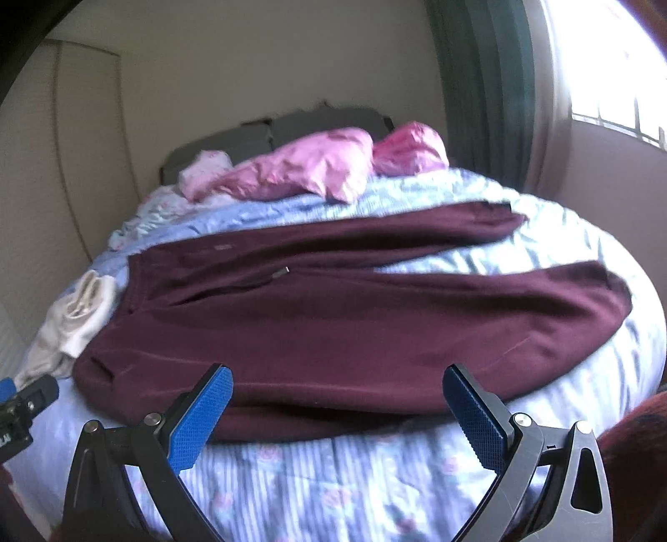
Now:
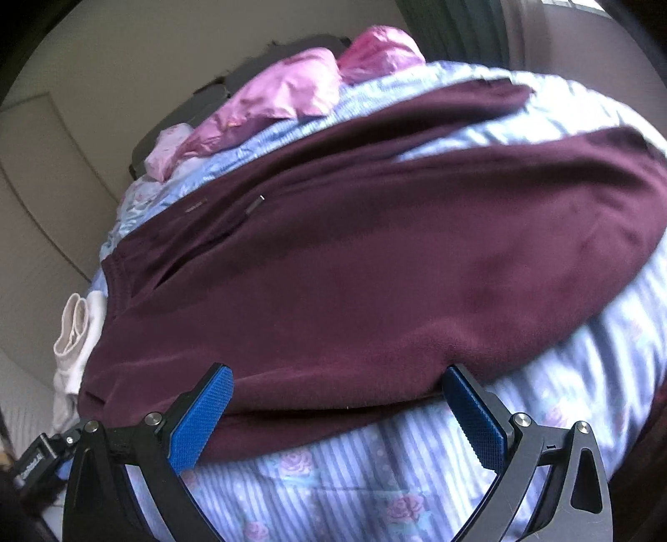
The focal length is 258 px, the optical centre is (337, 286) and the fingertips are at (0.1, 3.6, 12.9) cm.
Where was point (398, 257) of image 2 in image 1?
[371, 341]
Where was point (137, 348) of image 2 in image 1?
[154, 343]
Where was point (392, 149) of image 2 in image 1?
[391, 257]
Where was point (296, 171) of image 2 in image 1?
[316, 257]
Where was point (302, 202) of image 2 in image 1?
[315, 284]
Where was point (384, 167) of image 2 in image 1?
[379, 276]
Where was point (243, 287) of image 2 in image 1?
[257, 330]
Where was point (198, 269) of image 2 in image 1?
[221, 304]
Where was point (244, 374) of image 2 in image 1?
[243, 381]
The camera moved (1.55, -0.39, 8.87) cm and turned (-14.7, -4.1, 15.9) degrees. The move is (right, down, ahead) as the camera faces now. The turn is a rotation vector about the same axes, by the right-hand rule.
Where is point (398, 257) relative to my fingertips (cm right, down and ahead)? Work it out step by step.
In image 1: (371, 341)
Lens distortion: small
Corrected for the turn = (371, 341) rotated by (14.7, 4.1, -15.9) degrees = (394, 261)
Parallax in x = 394 − 398 = -4 px, too small to triangulate
Depth by eye ≈ 17.4 cm
Right of the camera = (x − centre x) × depth ÷ focal length = (398 − 337) × 17.4 ÷ 258 = 4.1 cm
Down from the camera = (y − centre y) × depth ÷ focal length = (257 − 286) × 17.4 ÷ 258 = -2.0 cm
Offset = (right, down, depth) − fingertips = (4.1, -2.0, 17.4) − (0.1, 3.6, 12.9) = (4.0, -5.6, 4.5) cm
Between the fingers? no
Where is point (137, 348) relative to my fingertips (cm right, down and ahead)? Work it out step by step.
In image 1: (154, 343)
Lens distortion: too large to triangulate
Depth by eye ≈ 19.9 cm
Right of the camera ≈ -20.4 cm
Down from the camera ≈ 6.3 cm
Offset = (right, down, depth) − fingertips = (-20.4, 6.3, 19.9) − (0.1, 3.6, 12.9) = (-20.5, 2.7, 7.0) cm
Between the fingers? no
